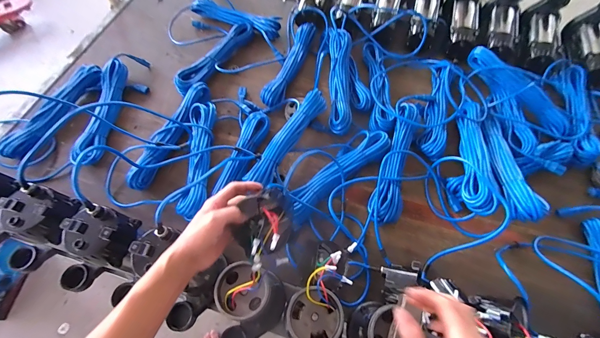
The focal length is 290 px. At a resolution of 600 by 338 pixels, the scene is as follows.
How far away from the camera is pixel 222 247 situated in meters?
0.452

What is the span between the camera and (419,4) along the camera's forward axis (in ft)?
3.328

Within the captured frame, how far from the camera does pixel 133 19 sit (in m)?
1.108

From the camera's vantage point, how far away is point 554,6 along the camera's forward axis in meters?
0.946

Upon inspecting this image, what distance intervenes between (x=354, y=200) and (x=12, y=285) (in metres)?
1.670

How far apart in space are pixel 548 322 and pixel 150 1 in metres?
1.603

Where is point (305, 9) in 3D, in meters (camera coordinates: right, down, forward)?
(0.018, -0.553, 1.003)

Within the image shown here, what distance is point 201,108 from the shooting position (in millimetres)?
829

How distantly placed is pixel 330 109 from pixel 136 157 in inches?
21.69

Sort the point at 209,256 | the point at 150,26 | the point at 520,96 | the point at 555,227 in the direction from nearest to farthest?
the point at 209,256, the point at 555,227, the point at 520,96, the point at 150,26

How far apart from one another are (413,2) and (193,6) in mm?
805

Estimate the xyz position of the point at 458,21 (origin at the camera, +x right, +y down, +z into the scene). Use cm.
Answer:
(54.2, -50.3, 98.9)

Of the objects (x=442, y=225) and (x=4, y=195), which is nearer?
(x=4, y=195)

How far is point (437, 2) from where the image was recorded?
1019mm

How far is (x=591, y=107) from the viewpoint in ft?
2.773

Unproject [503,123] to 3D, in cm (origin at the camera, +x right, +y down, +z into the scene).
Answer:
(57.7, -12.8, 82.0)

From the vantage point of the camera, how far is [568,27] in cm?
99.5

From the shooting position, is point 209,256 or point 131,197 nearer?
point 209,256

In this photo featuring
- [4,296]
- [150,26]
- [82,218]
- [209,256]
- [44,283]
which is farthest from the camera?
[44,283]

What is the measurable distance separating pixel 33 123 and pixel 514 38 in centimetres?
147.9

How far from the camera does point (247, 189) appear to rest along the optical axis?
0.475 m

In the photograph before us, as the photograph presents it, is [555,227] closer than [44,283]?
Yes

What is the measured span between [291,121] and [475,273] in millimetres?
576
